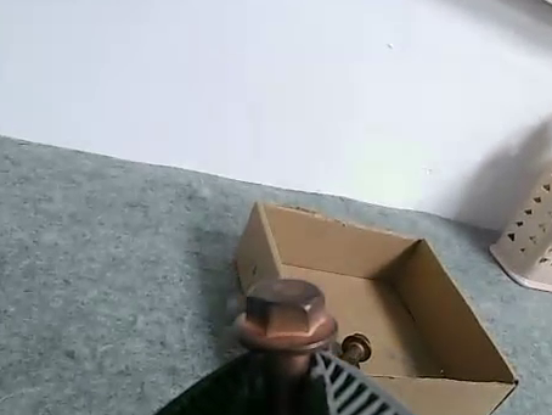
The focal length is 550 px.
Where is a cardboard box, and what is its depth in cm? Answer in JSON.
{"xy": [384, 282], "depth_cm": 47.7}
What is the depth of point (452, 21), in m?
0.483
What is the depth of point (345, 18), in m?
0.454
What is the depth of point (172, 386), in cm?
30.0
